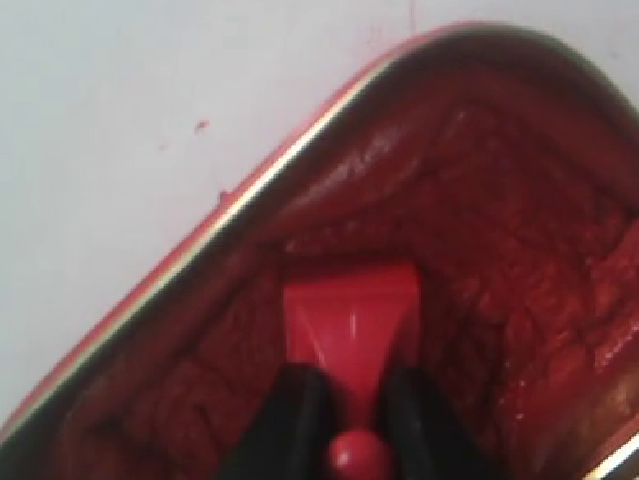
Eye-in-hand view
**Is the small bright red plastic stamp near [350, 323] farther from the camera than the spot at [206, 207], or is it the other way around?**
The spot at [206, 207].

**camera to the spot at [552, 280] distance pls
Use centimetres.**
14.1 centimeters.

**Find the distance between the spot at [593, 454] and the camera. Use centimetres.**
14.3 centimeters.

**Estimate the distance that separates the spot at [130, 17] and the small bright red plastic stamp near [350, 323]. Use centimetres.**
7.5 centimeters.

**Let me know the depth of the spot at [199, 178]. Use centimetres.**
15.7 centimeters.

**How far is the spot at [107, 301] from me, looking through this camera? Use centimetres.**
16.1 centimeters.

**Is the gap between the camera and the spot at [130, 17] smaller than 20 centimeters? Reply YES or NO.**
YES.

